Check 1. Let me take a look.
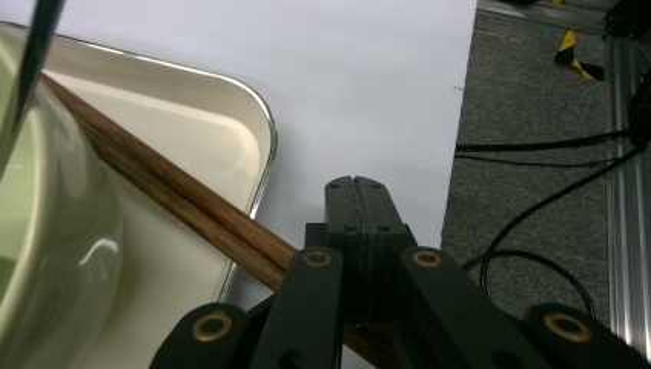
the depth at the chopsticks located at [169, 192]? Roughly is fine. The chopsticks located at [169, 192] sits about 95 mm away.
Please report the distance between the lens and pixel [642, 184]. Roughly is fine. 797 mm from the camera.
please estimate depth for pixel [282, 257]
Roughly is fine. 87 mm, roughly.
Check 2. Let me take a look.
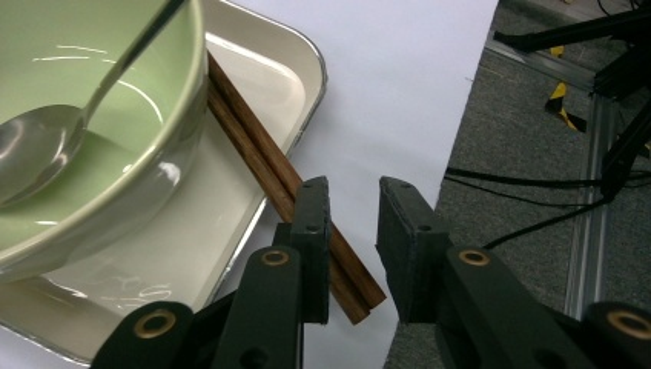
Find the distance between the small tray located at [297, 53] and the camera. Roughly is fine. Roughly 157 mm.
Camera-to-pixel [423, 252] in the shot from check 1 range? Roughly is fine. Estimated at 70 mm.
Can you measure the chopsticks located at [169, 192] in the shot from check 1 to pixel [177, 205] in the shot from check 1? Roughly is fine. About 5 mm, straight-line.
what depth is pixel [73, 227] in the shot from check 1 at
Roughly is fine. It's 67 mm away.
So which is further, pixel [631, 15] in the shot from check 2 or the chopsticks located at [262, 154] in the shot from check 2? The farther one is pixel [631, 15] in the shot from check 2.
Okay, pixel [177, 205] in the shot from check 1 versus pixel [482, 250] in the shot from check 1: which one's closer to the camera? Pixel [177, 205] in the shot from check 1 is closer to the camera.
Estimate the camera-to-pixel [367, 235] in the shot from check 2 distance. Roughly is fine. It's 141 mm away.
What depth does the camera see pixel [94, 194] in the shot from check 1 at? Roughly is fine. Around 80 mm.
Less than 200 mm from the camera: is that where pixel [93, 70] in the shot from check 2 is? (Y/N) Y
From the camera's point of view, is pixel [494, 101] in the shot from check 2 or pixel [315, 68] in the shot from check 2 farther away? That would be pixel [494, 101] in the shot from check 2.
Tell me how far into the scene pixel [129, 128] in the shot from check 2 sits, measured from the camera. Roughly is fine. 135 mm.
